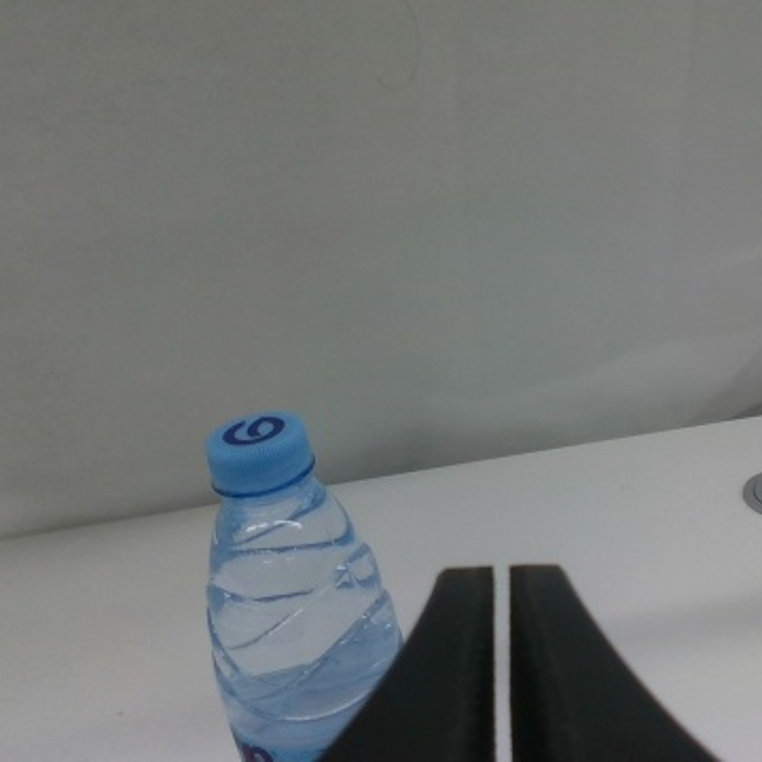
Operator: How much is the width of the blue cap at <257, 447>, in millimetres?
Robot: About 29 millimetres across.
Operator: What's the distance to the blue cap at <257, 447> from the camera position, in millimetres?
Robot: The depth is 275 millimetres.
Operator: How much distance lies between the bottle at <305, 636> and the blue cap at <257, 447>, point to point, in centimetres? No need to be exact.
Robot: Roughly 6 centimetres in a straight line.
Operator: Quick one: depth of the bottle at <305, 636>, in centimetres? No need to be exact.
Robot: Approximately 29 centimetres.
